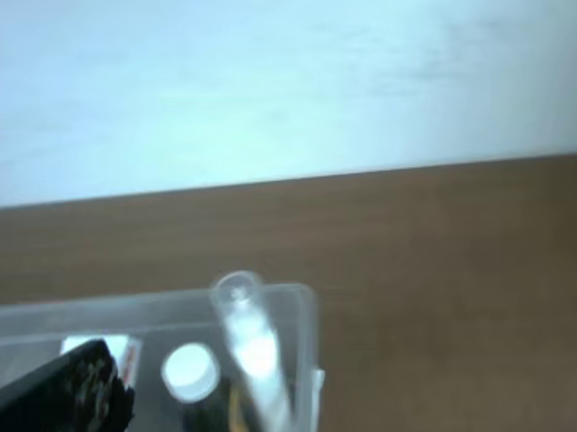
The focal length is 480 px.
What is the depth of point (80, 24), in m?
0.56
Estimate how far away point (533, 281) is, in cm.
47.2
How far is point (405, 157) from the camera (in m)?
0.67
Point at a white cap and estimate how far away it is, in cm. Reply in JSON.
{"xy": [192, 368], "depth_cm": 29.3}
